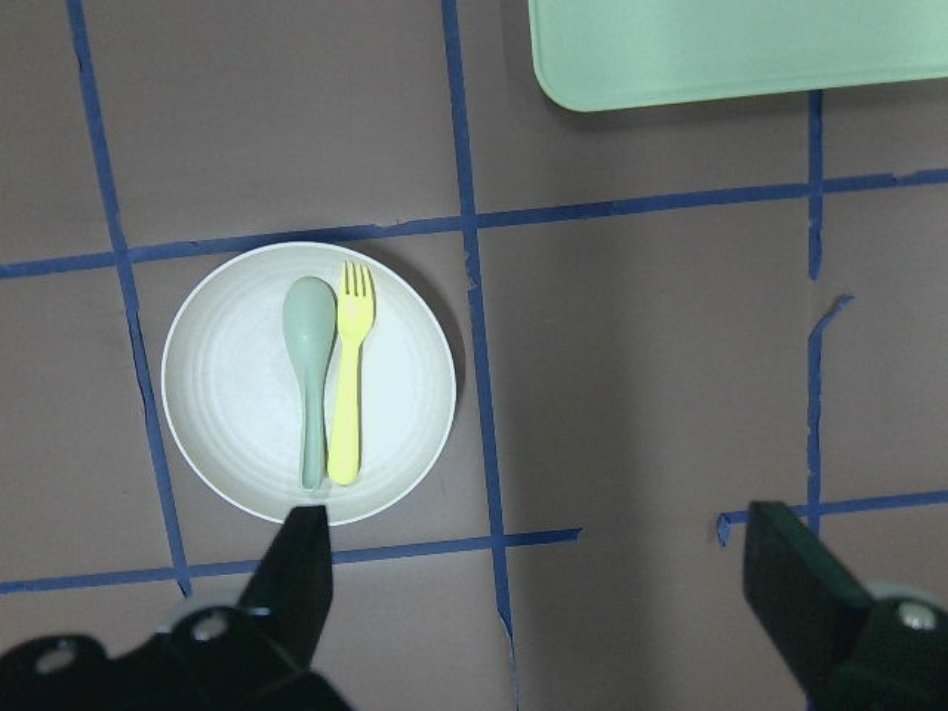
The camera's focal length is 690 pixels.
**Would shoving the plate at (228, 381) leftward bring it closer to the middle of the picture? Return JSON.**
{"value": "no"}

**If this photo were rotated 180 degrees, would the plate at (228, 381) end up right of centre? Return JSON.**
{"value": "yes"}

